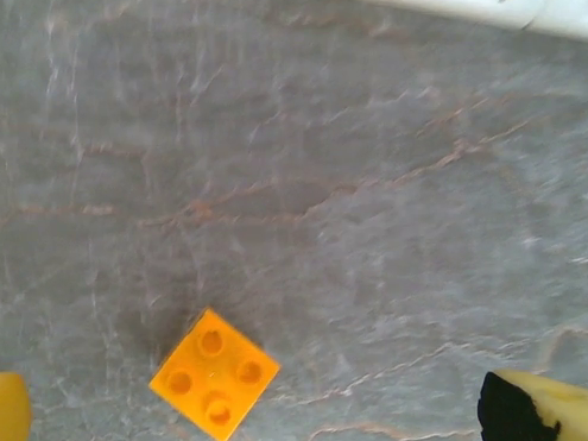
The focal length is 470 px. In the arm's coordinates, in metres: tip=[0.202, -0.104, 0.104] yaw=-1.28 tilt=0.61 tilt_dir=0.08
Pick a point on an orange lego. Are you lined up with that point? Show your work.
Orange lego: at (214, 377)
Spot straight below the gripper: (222, 355)
Gap right in the picture ≈ -0.002 m
Gap up in the picture ≈ -0.008 m
Picture right, in the arm's axes = (cos(yaw), sin(yaw)) = (cos(-1.28), sin(-1.28)) = (0.287, -0.958)
Picture up, in the arm's axes = (-sin(yaw), cos(yaw)) = (0.958, 0.287)
Move = gap right * picture right + gap up * picture up = -0.002 * (0.287, -0.958) + (-0.008) * (0.958, 0.287) = (-0.008, 0.000) m
Goal = tip + move = (0.202, -0.104) + (-0.008, 0.000) = (0.194, -0.104) m
Distance to move = sqrt((-0.008)^2 + 0.000^2) = 0.008 m
Lined up (within 0.02 m)? 0.008 < 0.02, so yes
